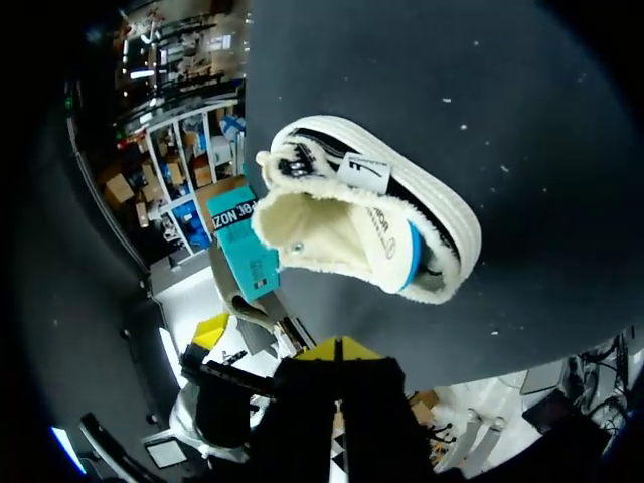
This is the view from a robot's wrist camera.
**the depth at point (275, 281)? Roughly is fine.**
75 centimeters

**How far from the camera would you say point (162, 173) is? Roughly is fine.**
180 centimeters

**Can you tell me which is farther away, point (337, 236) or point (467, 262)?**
Point (337, 236)

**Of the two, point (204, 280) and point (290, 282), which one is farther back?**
Point (204, 280)

